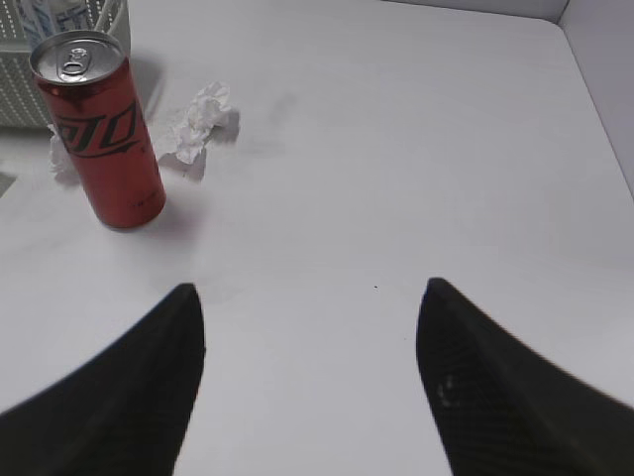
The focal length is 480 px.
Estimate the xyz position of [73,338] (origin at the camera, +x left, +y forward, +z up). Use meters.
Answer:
(0.161, 0.322, -0.078)

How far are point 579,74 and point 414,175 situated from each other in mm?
265

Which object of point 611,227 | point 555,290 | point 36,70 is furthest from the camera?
point 611,227

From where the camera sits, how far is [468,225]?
404 mm

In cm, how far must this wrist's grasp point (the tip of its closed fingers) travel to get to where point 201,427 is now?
20.8

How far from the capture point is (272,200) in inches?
16.06

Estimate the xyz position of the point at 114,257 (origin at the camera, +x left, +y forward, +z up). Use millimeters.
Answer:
(152, 363, -28)

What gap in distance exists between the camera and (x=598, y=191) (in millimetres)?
436

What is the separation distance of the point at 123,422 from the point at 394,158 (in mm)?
399

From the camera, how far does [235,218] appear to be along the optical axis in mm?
394

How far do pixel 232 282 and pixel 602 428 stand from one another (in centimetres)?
31.0

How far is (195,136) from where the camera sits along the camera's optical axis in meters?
0.44

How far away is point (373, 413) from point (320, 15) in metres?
0.48

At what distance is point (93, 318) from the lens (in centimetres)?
33.2

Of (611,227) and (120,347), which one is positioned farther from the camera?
(611,227)

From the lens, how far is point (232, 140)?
1.484 feet

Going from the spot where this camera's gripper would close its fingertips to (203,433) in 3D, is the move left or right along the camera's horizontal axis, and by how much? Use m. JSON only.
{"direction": "left", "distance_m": 0.067}

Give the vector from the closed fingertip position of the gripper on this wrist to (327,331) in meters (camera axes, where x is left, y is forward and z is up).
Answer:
(-0.007, 0.214, -0.052)

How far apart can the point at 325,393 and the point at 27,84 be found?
32.7 cm

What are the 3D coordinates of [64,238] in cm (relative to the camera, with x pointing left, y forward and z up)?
(19.3, 37.1, -1.4)

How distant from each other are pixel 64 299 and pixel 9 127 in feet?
0.67

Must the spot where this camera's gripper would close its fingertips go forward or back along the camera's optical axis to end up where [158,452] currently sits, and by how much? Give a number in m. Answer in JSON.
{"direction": "back", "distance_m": 0.032}

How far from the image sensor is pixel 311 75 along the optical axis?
523mm

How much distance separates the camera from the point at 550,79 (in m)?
0.54

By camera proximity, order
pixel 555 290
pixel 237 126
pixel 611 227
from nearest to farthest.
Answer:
1. pixel 555 290
2. pixel 611 227
3. pixel 237 126

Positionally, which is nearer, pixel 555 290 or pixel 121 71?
pixel 121 71

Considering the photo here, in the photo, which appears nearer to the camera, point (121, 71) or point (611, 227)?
point (121, 71)
